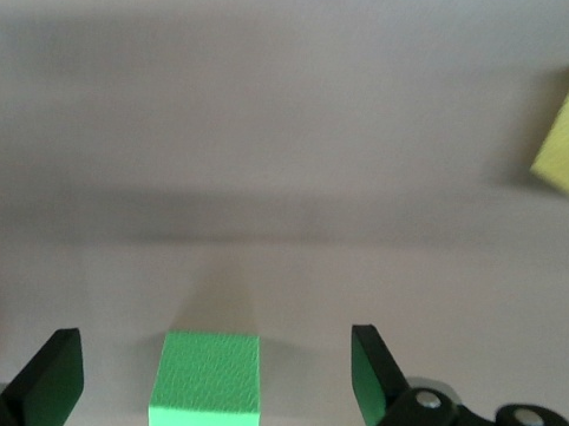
> In this wrist-cam shot, is the green block on the left or the right side of the fingers?
left
> 4 cm forward along the gripper axis — would that still leave it short of the green block?
yep
> In the gripper frame, how far must I translate up or down so I'm aligned with the green block?
down by 7.4 cm
